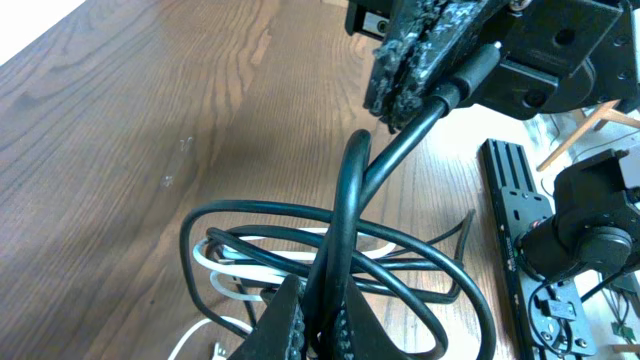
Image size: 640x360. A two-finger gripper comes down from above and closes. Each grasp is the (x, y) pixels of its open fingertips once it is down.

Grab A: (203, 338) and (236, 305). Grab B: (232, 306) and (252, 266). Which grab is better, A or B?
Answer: A

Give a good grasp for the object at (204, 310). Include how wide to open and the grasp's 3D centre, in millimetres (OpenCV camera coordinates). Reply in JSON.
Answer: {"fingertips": [[203, 331], [223, 304]], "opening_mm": 29, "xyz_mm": [-104, 132, 310]}

